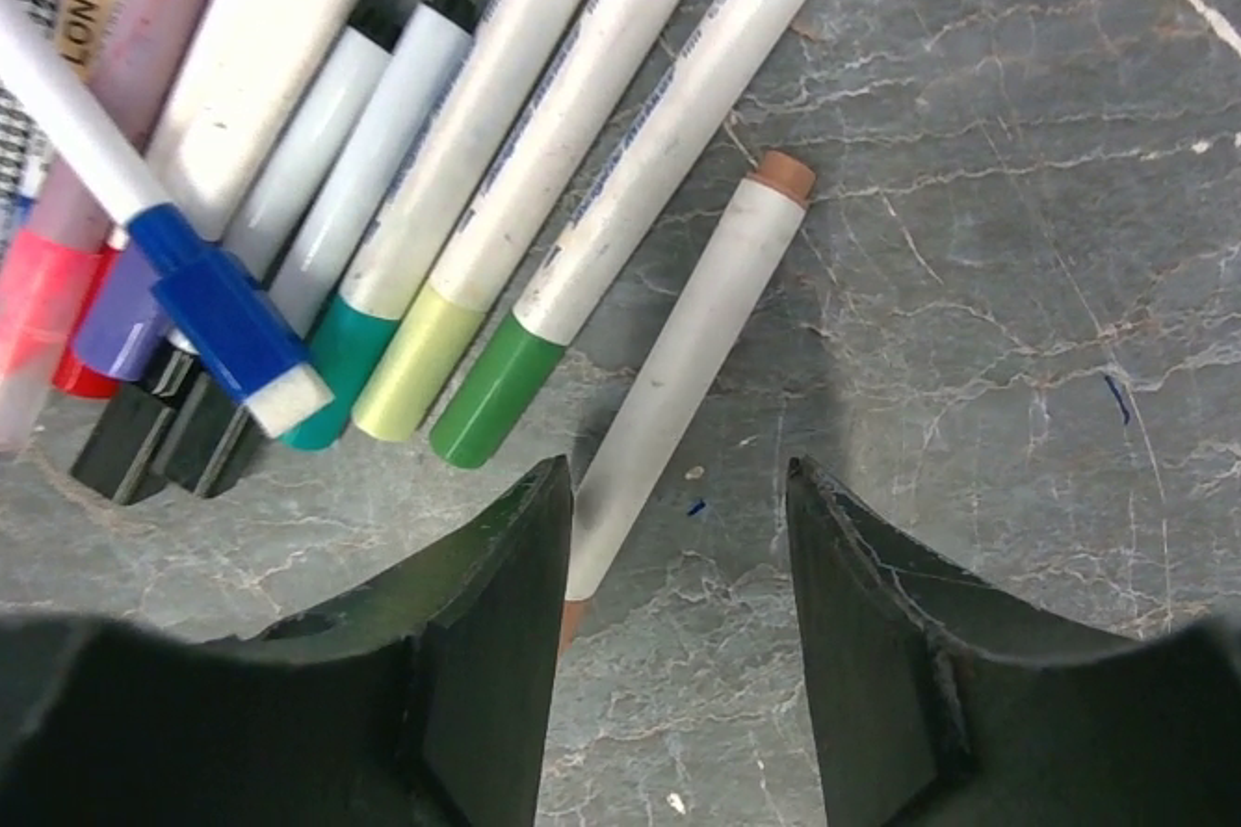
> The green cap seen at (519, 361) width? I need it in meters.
0.013 m
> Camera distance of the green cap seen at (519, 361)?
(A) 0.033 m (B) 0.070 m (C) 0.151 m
(C)
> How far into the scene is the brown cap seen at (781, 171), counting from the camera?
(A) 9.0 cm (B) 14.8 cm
(B)
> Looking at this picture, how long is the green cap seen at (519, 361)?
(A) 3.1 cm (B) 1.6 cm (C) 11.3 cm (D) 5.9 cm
(A)
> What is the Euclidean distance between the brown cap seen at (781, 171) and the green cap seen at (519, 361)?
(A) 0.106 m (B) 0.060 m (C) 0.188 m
(B)
